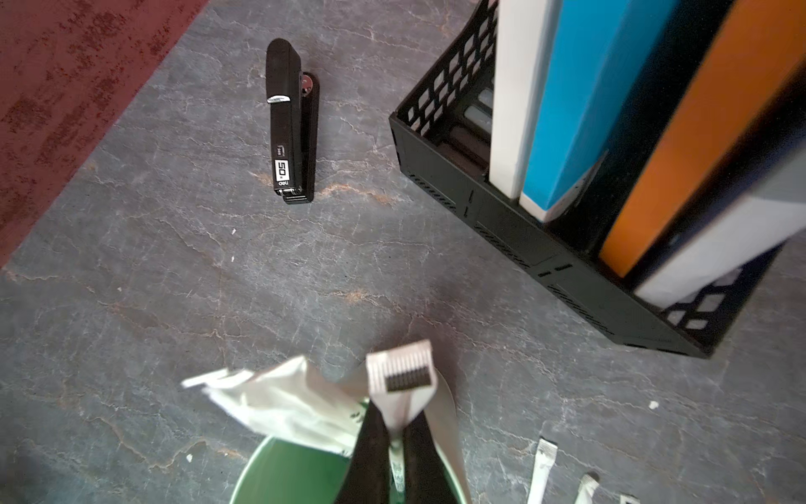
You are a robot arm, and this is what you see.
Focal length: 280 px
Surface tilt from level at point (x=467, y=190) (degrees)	90°
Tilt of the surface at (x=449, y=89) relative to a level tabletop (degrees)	86°
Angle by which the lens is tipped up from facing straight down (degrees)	13°
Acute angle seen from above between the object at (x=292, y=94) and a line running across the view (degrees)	88°
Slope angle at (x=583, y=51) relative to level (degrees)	89°
